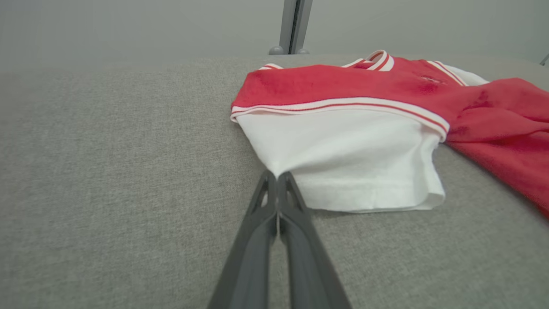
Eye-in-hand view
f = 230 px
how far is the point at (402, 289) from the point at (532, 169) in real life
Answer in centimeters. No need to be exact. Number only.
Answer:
14
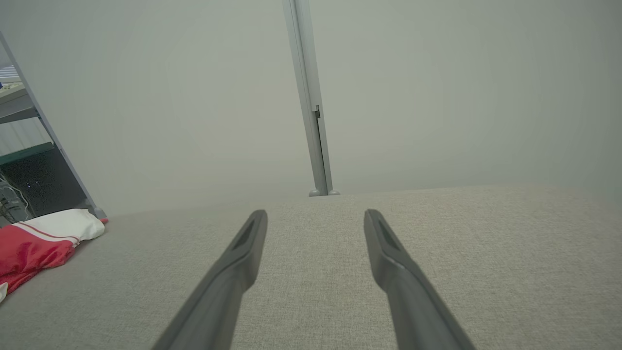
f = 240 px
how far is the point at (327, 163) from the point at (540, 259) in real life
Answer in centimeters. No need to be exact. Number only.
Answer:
56
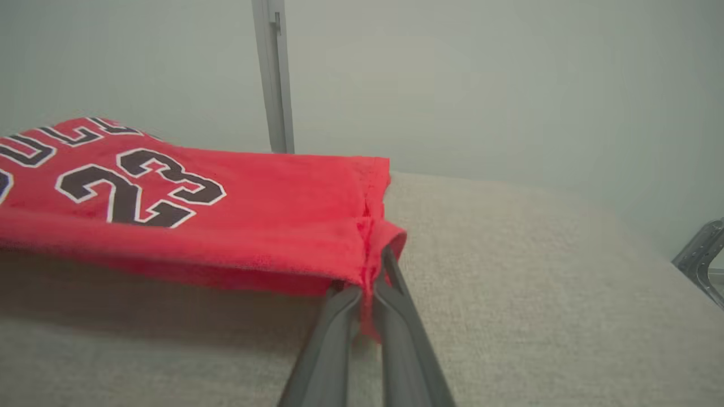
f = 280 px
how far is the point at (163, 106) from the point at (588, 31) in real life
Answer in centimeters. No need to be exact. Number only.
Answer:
83
